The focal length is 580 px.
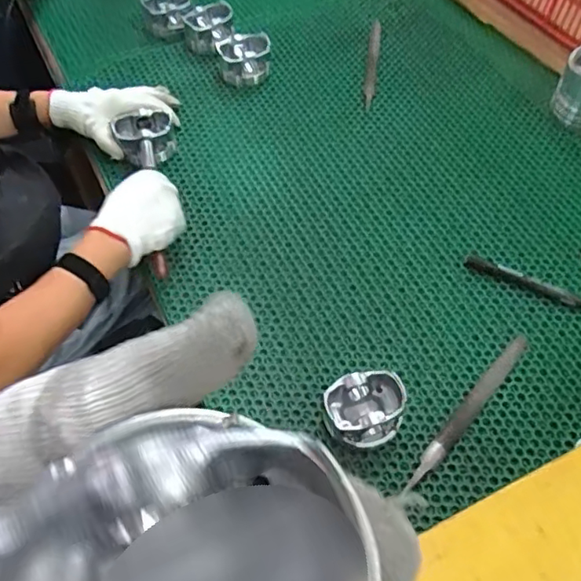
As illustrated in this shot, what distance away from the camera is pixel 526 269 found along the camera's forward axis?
2.337 feet

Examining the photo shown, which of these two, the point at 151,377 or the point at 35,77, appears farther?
the point at 35,77

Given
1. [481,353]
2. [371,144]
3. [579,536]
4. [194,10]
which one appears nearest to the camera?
[579,536]

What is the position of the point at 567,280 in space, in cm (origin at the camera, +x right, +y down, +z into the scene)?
(33.7, -1.2, 70.3)

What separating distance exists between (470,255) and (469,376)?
0.167m

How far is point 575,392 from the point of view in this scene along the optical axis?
633 mm

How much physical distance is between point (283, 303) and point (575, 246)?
37.9 centimetres

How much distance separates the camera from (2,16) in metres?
0.946

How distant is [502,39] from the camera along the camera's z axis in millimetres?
957

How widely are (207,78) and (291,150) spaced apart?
20.1 centimetres

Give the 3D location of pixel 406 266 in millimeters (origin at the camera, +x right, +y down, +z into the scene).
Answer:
(145, -30, 722)

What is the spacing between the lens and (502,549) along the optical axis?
39.4 centimetres

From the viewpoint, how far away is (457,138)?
84.6 cm

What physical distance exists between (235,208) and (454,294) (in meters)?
0.307

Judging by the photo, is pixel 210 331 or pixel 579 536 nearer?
pixel 210 331

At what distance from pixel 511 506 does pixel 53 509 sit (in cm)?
36.7

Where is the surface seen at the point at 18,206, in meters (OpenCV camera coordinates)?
(-0.348, -0.108, 0.738)

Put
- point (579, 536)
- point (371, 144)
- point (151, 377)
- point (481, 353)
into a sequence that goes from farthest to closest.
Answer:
point (371, 144), point (481, 353), point (579, 536), point (151, 377)

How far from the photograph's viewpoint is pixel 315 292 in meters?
0.704

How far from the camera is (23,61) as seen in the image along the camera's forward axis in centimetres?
96.0

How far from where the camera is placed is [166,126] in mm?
794

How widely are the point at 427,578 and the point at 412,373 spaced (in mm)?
283
